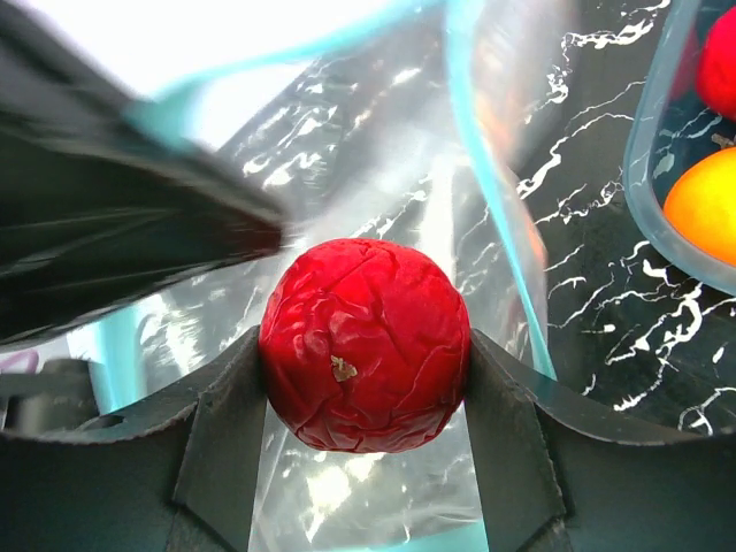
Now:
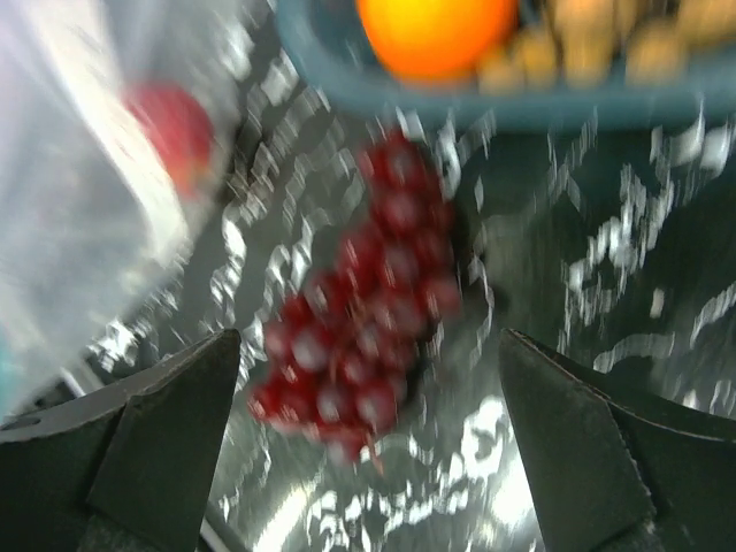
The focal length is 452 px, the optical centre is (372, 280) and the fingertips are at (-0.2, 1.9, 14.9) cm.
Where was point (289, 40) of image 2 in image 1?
[632, 193]
